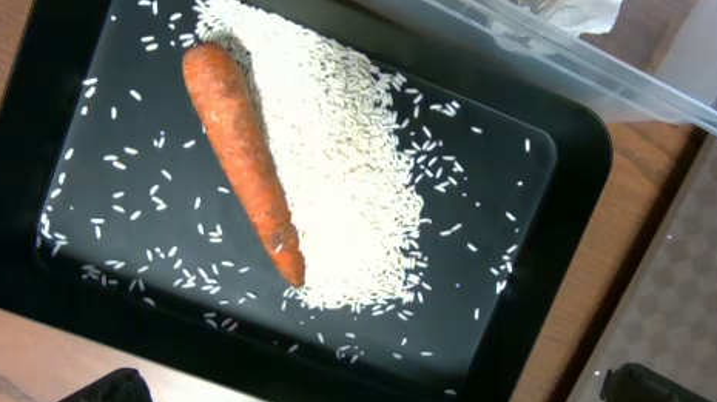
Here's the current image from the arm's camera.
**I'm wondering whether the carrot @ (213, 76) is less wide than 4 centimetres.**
Yes

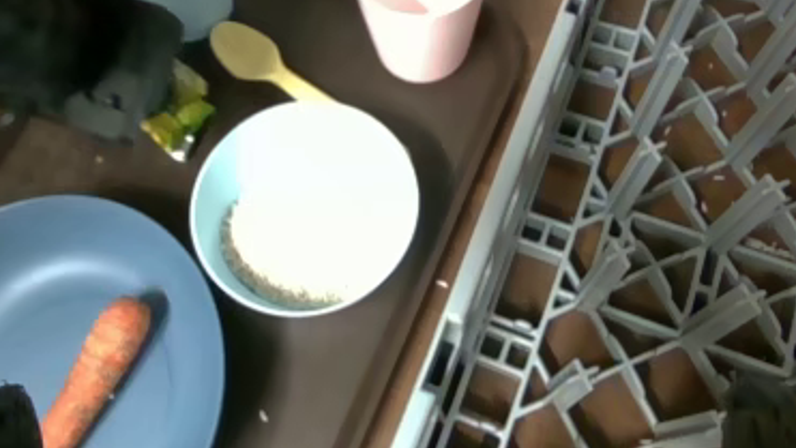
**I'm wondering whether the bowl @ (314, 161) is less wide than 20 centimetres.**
Yes

